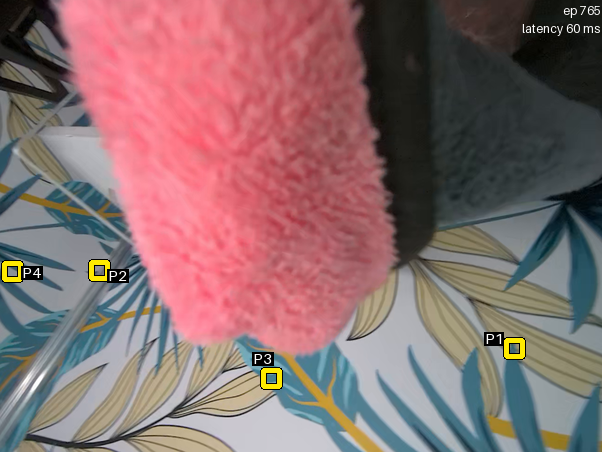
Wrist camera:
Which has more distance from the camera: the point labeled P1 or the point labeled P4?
The point labeled P4

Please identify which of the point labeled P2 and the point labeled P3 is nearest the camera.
The point labeled P3

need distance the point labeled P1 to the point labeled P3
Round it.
35cm

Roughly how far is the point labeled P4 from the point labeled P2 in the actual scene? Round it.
17cm

